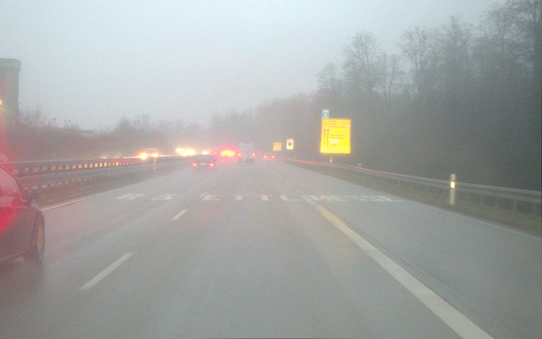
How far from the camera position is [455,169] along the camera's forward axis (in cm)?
2990

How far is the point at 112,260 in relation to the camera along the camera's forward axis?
1354 cm

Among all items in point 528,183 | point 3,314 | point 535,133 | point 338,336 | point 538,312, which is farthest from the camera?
point 535,133

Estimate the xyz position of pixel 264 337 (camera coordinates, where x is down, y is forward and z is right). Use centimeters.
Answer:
(140, 797, -4)

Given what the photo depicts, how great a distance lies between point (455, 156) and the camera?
98.0ft

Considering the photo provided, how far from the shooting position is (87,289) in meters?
10.9

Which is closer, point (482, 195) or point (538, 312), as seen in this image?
point (538, 312)

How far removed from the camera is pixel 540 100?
61.6m

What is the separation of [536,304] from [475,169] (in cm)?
2021

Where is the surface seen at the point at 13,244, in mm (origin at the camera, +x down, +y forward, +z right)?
(907, 11324, -2997)

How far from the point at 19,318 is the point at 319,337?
8.99 feet

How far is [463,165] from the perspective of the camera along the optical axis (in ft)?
97.7

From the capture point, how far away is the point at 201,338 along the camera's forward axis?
7965mm

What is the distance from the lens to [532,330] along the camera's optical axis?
8.52 m

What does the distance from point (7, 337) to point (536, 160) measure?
112 feet

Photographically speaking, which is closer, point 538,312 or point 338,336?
point 338,336

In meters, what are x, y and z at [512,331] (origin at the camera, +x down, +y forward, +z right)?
(1.43, 8.39, 2.11)

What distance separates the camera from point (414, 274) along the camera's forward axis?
39.5 ft

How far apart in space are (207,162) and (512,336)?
6101 cm

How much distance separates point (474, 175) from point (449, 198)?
107 centimetres

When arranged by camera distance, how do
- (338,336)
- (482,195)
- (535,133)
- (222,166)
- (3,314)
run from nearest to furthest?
1. (338,336)
2. (3,314)
3. (482,195)
4. (535,133)
5. (222,166)

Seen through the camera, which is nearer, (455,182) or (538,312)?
(538,312)

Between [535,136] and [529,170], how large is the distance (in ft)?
74.7
